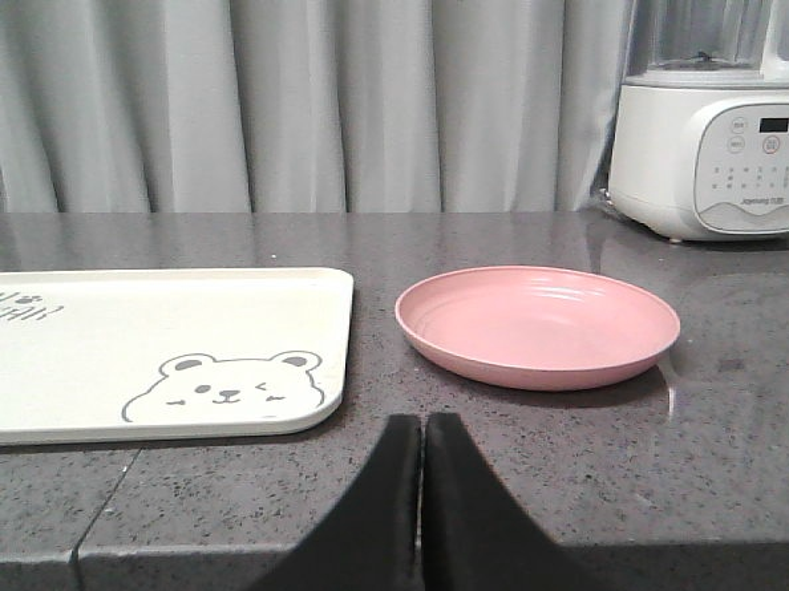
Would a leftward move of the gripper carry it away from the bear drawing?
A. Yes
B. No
B
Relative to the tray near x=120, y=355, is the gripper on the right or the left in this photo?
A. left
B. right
B
